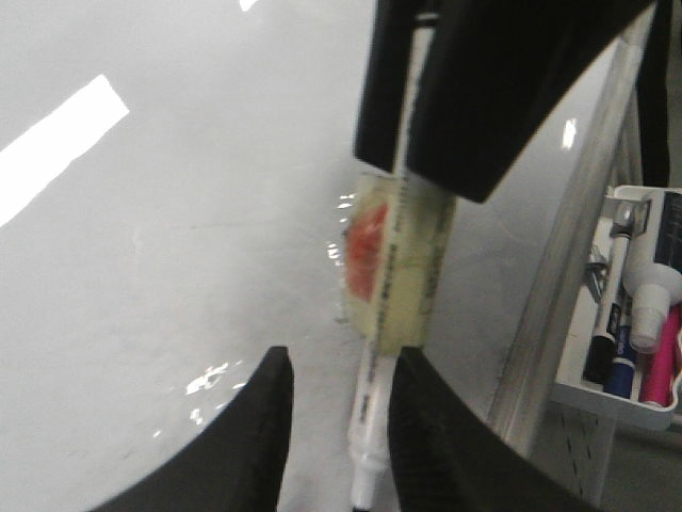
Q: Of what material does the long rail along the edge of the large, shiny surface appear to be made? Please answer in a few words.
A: Apparently metal
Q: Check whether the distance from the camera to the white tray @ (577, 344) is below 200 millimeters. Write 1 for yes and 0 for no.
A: 0
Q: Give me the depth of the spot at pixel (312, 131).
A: 235 millimeters
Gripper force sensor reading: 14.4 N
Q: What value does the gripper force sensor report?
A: The gripper force sensor reports 14.4 N.
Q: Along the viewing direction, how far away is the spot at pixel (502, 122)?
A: 103 millimeters
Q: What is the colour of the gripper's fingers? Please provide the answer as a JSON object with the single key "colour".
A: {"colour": "black"}
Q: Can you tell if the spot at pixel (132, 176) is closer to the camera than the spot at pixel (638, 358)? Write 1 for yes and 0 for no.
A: 1
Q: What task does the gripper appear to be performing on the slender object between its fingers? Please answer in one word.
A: Grasping
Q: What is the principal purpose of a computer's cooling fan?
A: A cooling fan moves air through the computer to carry heat away from its components.
